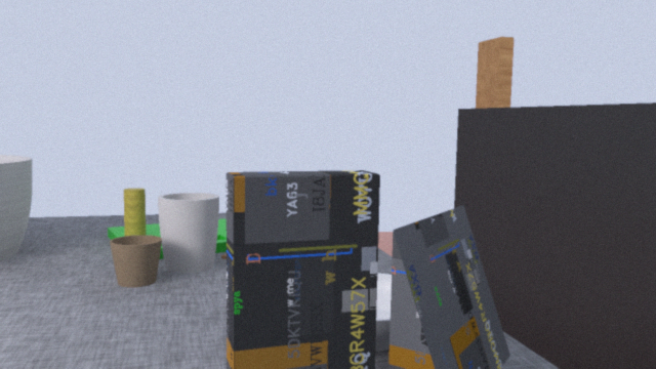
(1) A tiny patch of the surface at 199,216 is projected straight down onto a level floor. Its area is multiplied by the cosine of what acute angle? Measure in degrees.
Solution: 87°
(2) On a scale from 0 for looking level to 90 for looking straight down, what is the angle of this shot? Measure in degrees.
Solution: 6°
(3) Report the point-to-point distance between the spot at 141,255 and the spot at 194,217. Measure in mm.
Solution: 71 millimeters
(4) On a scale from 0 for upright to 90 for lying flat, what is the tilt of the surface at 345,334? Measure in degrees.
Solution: 0°
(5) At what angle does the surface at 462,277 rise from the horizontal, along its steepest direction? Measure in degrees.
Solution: 69°
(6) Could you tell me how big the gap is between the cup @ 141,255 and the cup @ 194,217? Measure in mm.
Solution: 17 millimeters
